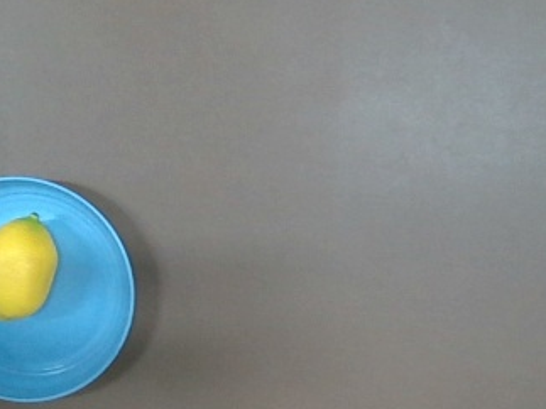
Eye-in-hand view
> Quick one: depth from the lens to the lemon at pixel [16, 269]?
526 mm
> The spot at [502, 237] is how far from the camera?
564 mm
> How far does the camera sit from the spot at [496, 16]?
557 mm
